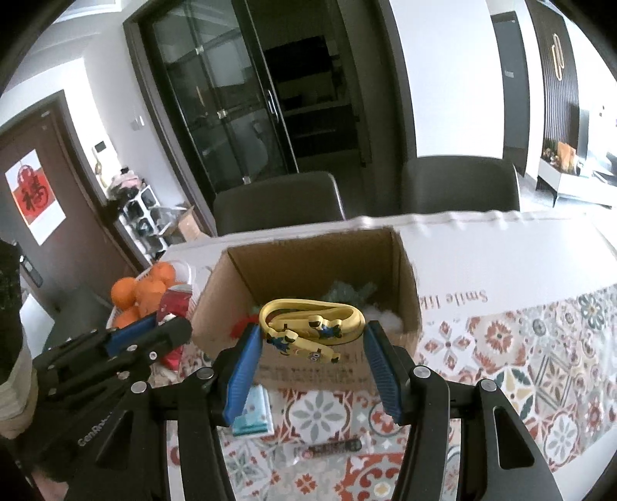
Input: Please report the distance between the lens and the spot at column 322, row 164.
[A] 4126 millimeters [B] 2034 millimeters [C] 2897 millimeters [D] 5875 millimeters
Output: [C]
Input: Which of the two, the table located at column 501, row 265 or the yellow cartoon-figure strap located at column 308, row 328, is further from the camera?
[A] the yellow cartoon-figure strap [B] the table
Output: [B]
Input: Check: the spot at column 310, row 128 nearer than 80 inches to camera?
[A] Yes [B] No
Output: [B]
